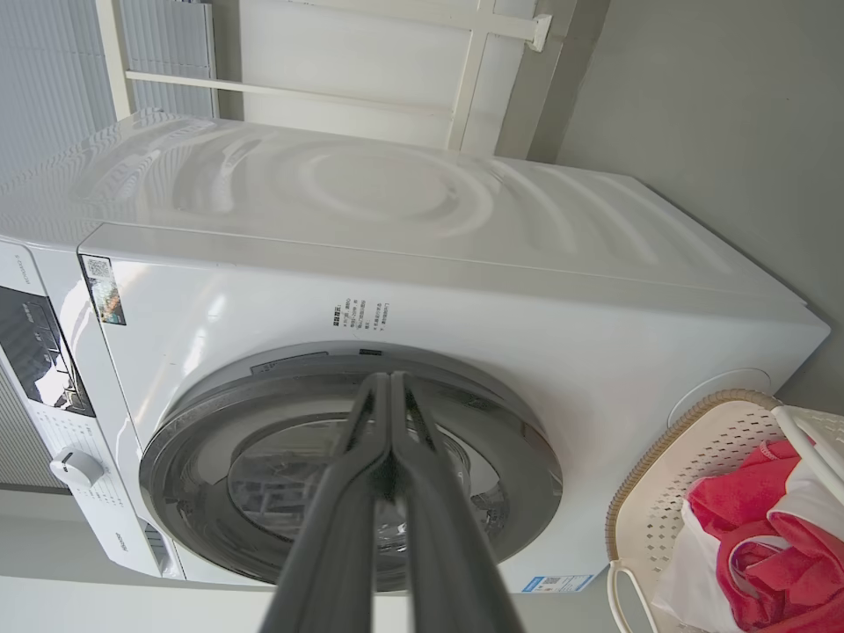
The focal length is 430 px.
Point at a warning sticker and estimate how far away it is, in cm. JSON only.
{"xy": [547, 583], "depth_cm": 73.2}
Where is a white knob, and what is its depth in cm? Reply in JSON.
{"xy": [74, 467], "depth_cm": 56.8}
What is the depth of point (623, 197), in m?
0.70
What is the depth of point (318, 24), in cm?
101.9
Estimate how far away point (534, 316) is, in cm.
39.6
